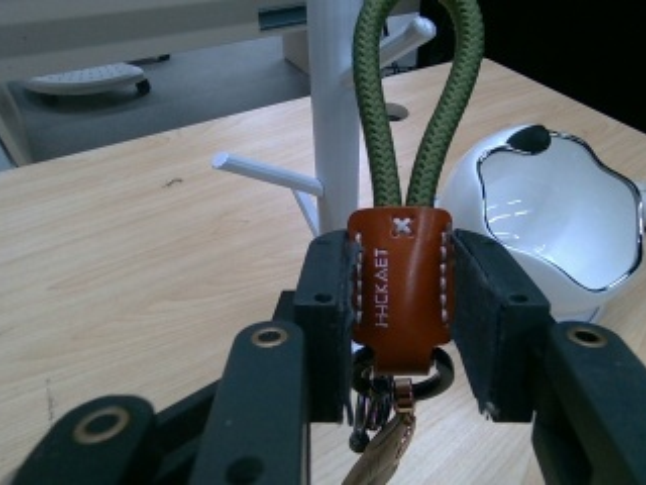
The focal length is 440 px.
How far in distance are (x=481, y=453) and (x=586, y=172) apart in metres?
0.210

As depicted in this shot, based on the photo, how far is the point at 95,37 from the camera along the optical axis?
126.5 centimetres

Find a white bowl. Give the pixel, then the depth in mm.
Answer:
(558, 209), 327 mm

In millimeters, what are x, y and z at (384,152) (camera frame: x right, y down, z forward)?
(14, -20, 99)

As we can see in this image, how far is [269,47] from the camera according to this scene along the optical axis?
7.634 ft

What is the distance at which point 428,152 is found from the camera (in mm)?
97

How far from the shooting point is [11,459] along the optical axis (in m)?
0.250

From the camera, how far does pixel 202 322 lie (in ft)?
1.033

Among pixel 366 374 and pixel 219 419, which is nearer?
pixel 219 419

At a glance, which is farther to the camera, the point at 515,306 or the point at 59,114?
the point at 59,114

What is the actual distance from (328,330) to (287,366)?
1.2cm

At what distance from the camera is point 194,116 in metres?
1.769

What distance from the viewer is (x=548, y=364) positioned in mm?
68

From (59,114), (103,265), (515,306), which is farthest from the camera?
(59,114)

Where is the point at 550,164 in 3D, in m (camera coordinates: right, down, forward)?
(0.169, -0.058, 0.313)

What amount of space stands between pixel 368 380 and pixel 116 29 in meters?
1.458

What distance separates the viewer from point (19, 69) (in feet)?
4.049

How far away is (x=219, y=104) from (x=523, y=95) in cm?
150.0
